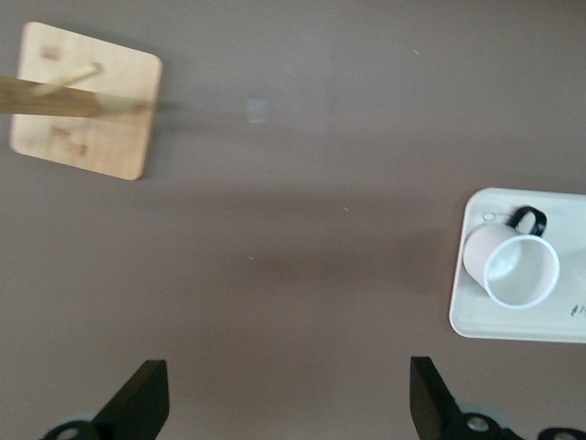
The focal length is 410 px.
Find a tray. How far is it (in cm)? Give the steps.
Location: (580, 314)
Opposite edges: (548, 340), (556, 194)
Span in pixels = sqrt((556 - 548)^2 + (340 - 194)^2) = 146 px
Actual span: about 22.0 cm
Distance from the camera = focal length * actual span / span in pixels = 410 * 22.0 / 146 = 61.8 cm
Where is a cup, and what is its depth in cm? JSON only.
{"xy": [513, 265], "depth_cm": 58.7}
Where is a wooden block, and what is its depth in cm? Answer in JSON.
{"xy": [107, 144], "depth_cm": 52.0}
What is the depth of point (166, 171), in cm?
53.7
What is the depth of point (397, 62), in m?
0.524
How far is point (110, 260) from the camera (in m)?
0.556
